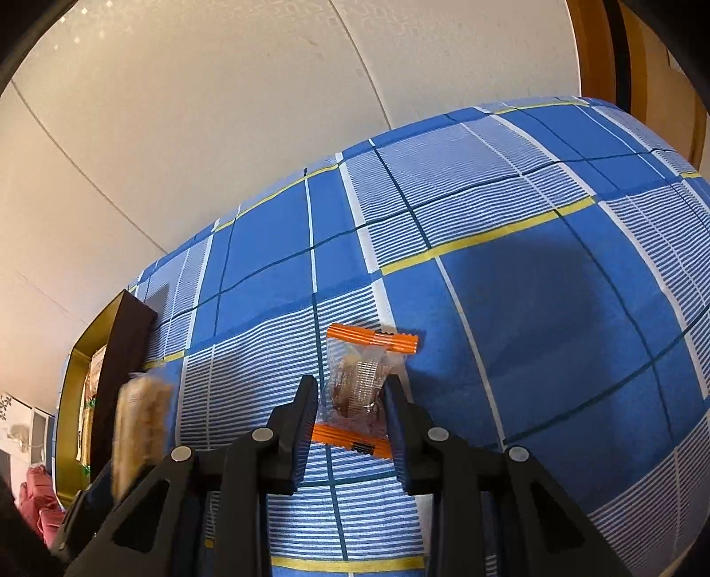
the blue checked cloth at [533, 310] camera depth: 4.4 in
the surface at [290, 344] z-depth: 6.4 in
range to the surface at [199, 150]: 10.3 in
the surface at [145, 251] depth (from camera): 14.1 in
less depth (the surface at [450, 300] vs the surface at [188, 426]): The surface at [450, 300]
the surface at [382, 307] camera distance: 5.9 in
direct distance the surface at [188, 426]–the blue checked cloth at [533, 310]: 9.1 in
